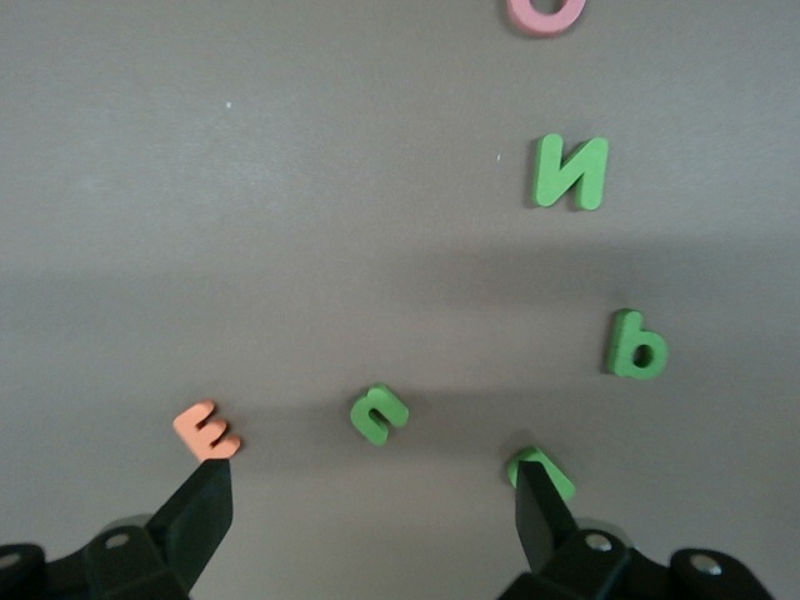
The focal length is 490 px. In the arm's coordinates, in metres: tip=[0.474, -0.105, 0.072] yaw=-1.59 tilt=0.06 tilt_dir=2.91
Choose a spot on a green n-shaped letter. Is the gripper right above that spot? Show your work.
Green n-shaped letter: at (361, 416)
Going straight down, the gripper lands at: (384, 410)
Error right in the image: about -0.012 m
Error up in the image: about -0.003 m
Image right, in the arm's axes = (cos(yaw), sin(yaw)) = (cos(-1.59), sin(-1.59)) = (-0.019, -1.000)
Image up, in the arm's axes = (-sin(yaw), cos(yaw)) = (1.000, -0.019)
Move = error right * image right + error up * image up = -0.012 * (-0.019, -1.000) + (-0.003) * (1.000, -0.019) = (-0.003, 0.012) m
Goal = tip + move = (0.474, -0.105) + (-0.003, 0.012) = (0.471, -0.093) m
Distance to move = sqrt((-0.003)^2 + 0.012^2) = 0.012 m
Lined up (within 0.02 m)? 0.012 < 0.02, so yes
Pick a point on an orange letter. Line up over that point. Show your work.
Orange letter: at (206, 431)
Going straight down, the gripper lands at: (384, 410)
Error right in the image: about -0.091 m
Error up in the image: about -0.011 m
Image right, in the arm's axes = (cos(yaw), sin(yaw)) = (cos(-1.59), sin(-1.59)) = (-0.019, -1.000)
Image up, in the arm's axes = (-sin(yaw), cos(yaw)) = (1.000, -0.019)
Move = error right * image right + error up * image up = -0.091 * (-0.019, -1.000) + (-0.011) * (1.000, -0.019) = (-0.009, 0.091) m
Goal = tip + move = (0.474, -0.105) + (-0.009, 0.091) = (0.465, -0.014) m
Distance to move = sqrt((-0.009)^2 + 0.091^2) = 0.091 m
Lined up already (within 0.02 m)? 0.091 >= 0.02, so no
